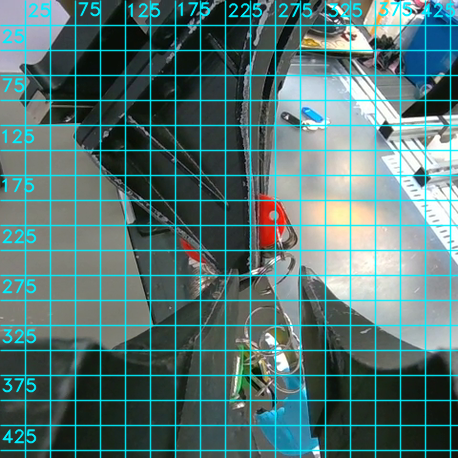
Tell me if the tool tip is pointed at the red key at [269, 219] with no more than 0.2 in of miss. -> No
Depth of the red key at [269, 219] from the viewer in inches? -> 6 in
